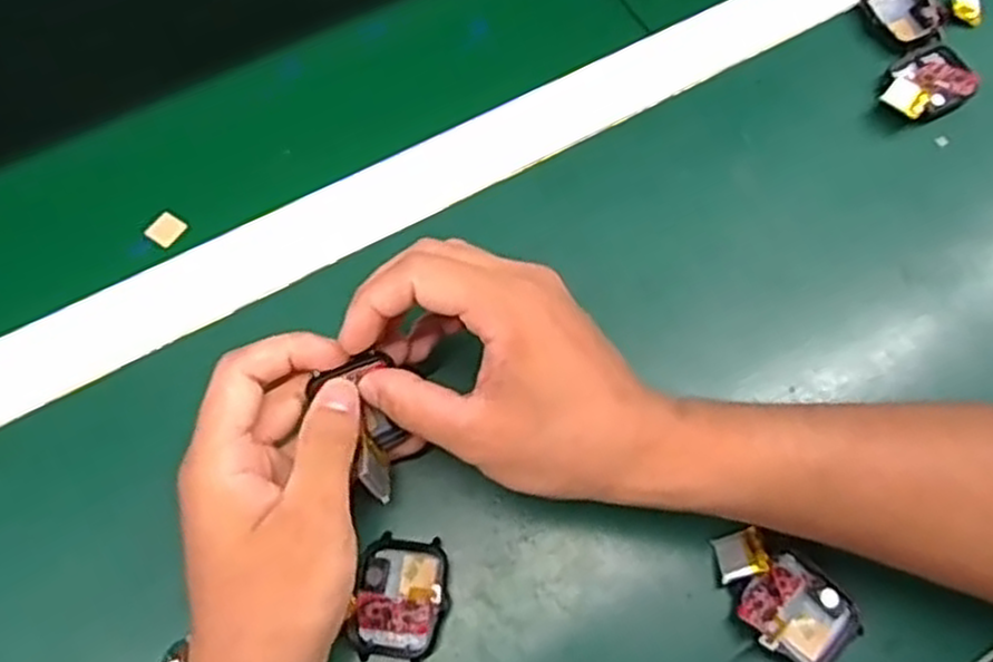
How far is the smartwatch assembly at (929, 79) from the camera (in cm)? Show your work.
Opposite edges: (885, 108), (965, 62)
Physical size ≈ 5.1 cm
Apparent size = √((965 − 885)² + (108 − 62)²) = 92 px
Focal length ≈ 830 px
Distance = focal length × physical size / apparent size = 830 × 5.1 / 92 = 46.0 cm
